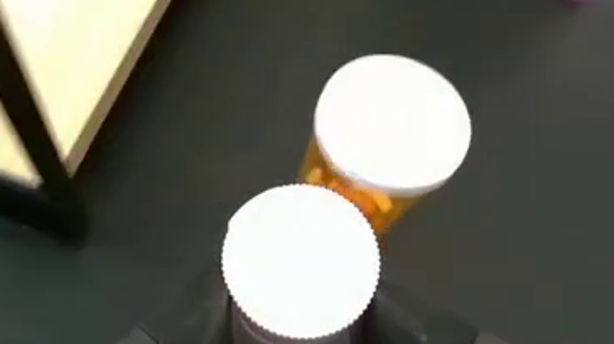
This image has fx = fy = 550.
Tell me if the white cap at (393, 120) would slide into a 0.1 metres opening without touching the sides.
yes
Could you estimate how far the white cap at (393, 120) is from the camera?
0.160 metres
